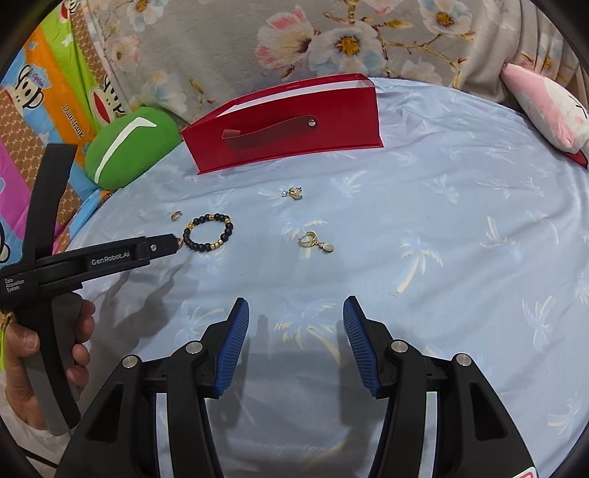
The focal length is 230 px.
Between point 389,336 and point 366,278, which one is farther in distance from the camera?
point 366,278

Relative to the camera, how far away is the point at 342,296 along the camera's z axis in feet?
0.48

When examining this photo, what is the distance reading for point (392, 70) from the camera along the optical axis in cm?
46.4

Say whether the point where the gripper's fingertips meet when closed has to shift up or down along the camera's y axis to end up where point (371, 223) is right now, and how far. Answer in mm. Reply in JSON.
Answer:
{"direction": "up", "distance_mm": 57}

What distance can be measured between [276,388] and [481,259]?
0.17 meters

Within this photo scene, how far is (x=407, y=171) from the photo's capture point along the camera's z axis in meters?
0.23

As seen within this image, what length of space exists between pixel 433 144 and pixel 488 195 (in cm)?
13.0

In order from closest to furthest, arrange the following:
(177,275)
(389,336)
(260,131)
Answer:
(389,336) < (177,275) < (260,131)

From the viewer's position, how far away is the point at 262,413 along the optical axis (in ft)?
0.34

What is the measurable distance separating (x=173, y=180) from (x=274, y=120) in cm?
24.7

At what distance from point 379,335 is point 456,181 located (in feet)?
0.72

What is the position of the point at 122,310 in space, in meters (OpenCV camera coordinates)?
(-0.184, 0.068, 0.185)

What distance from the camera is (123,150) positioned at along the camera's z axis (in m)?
0.51

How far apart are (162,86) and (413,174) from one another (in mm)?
784

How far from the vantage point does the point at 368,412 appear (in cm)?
9.2

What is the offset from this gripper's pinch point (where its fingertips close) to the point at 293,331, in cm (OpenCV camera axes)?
(-0.3, 1.7, 0.9)

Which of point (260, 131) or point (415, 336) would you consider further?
point (260, 131)

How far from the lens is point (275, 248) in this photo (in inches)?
7.68

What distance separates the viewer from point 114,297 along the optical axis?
204mm

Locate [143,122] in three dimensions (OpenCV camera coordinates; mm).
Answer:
(-502, -412, 546)

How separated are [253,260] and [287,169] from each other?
161 mm

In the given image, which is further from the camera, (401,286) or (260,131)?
(260,131)

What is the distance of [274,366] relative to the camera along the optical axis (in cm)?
12.3

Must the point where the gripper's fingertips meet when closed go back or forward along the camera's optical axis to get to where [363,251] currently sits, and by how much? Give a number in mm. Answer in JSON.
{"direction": "forward", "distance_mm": 41}

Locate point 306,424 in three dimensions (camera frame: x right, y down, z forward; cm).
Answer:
(0.6, 9.4, 9.4)

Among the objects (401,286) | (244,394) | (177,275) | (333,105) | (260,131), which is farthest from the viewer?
(260,131)

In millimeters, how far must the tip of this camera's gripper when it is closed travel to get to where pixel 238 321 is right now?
44
